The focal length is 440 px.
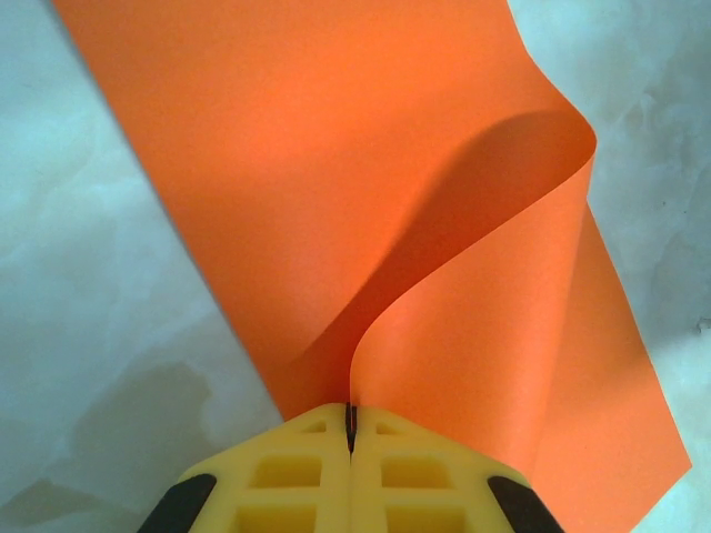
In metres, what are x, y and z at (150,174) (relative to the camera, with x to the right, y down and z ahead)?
(-0.038, -0.018, 0.084)

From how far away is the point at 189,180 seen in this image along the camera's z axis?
86mm

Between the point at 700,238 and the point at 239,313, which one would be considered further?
the point at 700,238

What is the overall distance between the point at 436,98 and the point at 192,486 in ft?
0.307

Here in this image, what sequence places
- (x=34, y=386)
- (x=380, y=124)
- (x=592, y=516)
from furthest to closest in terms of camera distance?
(x=592, y=516)
(x=380, y=124)
(x=34, y=386)

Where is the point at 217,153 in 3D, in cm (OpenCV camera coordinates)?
(-2.6, -2.3, 8.7)

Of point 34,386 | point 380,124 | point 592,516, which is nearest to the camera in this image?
point 34,386

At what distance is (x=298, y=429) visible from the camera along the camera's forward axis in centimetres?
7.9

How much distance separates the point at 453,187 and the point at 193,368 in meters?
0.071

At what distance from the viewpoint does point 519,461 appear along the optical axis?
4.17 inches

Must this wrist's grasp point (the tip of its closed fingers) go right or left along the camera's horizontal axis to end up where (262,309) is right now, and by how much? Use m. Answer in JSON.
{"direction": "left", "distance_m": 0.018}

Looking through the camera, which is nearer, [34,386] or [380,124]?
[34,386]

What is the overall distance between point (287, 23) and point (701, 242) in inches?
5.45

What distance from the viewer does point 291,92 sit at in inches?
3.64

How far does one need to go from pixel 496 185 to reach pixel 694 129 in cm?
7.9

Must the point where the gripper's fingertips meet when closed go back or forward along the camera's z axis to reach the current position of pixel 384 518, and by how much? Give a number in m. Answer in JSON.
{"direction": "back", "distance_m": 0.039}

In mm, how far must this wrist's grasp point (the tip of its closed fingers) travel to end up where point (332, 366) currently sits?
14

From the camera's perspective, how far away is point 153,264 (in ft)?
0.276

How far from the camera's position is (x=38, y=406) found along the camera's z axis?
78mm

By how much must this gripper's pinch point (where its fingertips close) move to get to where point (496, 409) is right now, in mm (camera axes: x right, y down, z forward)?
(34, -2, 7)

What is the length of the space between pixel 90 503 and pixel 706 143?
0.622 feet

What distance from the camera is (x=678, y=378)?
13.2 cm

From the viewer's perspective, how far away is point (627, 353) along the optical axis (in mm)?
124

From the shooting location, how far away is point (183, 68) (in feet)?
0.281

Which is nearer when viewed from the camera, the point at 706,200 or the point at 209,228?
the point at 209,228

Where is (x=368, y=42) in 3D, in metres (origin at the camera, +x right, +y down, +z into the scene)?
(0.005, -0.051, 0.098)

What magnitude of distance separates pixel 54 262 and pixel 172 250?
0.020m
